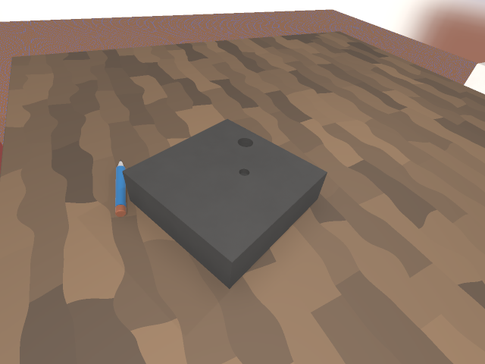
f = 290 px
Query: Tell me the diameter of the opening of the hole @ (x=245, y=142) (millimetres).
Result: 25 mm.
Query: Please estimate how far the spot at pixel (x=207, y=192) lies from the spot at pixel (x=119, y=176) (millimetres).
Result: 159 mm.
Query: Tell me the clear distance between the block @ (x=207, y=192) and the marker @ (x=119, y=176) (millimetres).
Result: 4 mm.
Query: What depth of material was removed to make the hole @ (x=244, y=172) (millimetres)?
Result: 8 mm.
